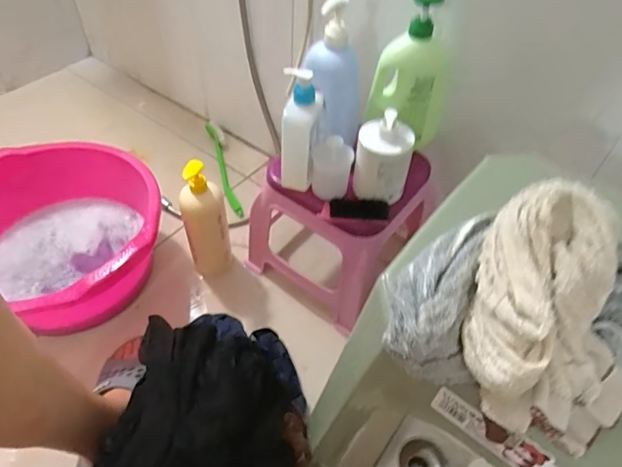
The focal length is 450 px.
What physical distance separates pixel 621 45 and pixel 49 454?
1160 mm

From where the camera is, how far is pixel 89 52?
4.794ft

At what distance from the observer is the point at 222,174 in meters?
1.210

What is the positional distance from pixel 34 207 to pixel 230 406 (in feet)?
2.333

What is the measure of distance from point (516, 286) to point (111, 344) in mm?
813

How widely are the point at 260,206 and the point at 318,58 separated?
0.286 meters

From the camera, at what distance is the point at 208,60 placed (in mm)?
1170

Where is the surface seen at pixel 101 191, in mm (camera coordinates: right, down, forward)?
(-466, -94, 1005)

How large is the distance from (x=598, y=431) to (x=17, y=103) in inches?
61.11

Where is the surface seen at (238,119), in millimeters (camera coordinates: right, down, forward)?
(-206, -323, 1283)

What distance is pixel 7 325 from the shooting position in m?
0.412

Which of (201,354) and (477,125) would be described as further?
(477,125)

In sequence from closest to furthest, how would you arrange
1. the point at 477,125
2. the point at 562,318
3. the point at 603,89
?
the point at 562,318 → the point at 603,89 → the point at 477,125

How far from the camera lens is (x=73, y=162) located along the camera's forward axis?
933mm

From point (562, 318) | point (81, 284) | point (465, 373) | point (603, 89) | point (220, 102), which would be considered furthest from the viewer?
point (220, 102)

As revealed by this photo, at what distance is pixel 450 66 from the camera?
694 mm

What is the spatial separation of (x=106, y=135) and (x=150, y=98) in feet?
0.566

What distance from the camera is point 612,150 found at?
2.157 feet

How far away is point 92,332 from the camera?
0.866m

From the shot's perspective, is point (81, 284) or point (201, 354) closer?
point (201, 354)

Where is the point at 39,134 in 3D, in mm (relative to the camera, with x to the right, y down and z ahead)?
(-761, -278, 1263)

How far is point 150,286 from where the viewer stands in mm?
952

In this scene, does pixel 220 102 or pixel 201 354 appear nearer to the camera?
pixel 201 354
